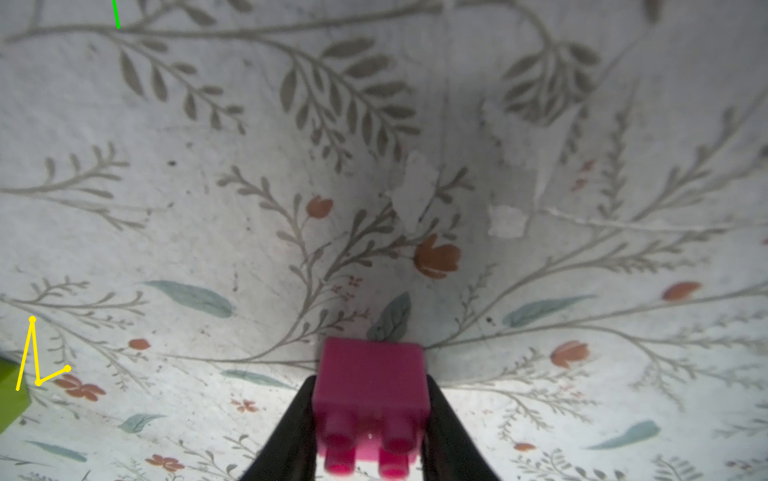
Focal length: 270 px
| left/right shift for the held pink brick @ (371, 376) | left 0.1 cm |
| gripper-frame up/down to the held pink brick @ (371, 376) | up 1.9 cm |
